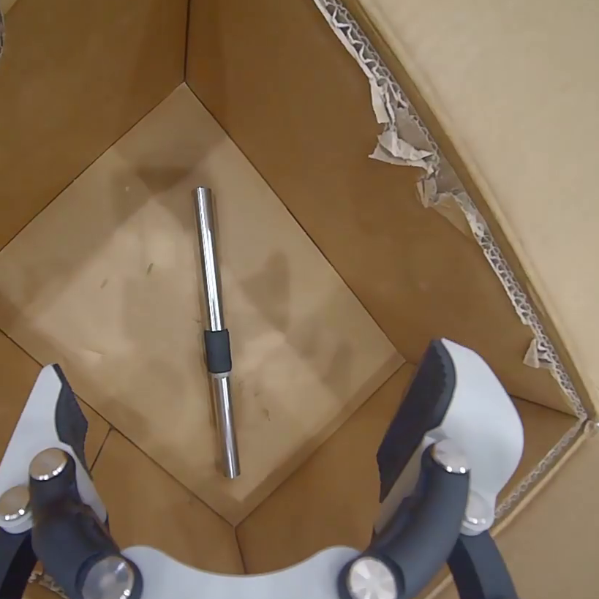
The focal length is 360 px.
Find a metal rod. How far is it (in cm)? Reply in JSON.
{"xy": [211, 286], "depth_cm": 26.3}
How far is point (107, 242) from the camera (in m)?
0.255
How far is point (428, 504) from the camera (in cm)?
6.9
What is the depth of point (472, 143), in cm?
12.5
